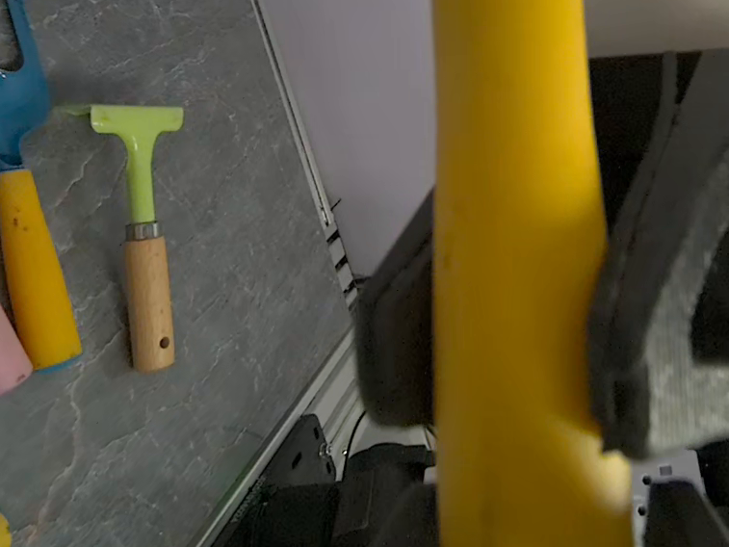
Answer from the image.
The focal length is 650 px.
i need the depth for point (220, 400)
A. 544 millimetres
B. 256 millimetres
A
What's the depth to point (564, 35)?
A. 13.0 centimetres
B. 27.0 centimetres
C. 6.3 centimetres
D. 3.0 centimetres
C
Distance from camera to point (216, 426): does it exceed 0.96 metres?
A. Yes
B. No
B
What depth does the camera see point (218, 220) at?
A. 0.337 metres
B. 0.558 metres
B
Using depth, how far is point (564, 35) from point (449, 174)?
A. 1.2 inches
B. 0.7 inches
B
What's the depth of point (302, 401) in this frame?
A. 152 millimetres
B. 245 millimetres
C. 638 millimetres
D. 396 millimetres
C
